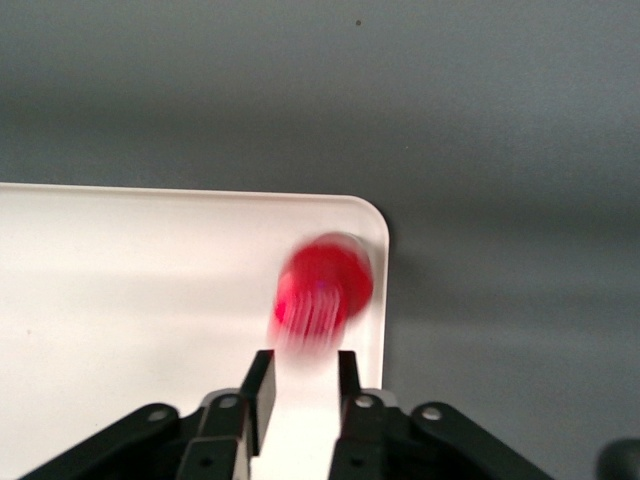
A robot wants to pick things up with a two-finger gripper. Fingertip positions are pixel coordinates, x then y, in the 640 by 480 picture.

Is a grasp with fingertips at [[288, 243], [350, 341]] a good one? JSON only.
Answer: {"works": true}

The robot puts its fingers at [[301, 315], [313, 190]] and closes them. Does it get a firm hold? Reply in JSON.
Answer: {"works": false, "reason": "finger_hits_object"}

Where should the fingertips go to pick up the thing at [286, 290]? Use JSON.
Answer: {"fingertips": [[318, 362], [329, 230]]}

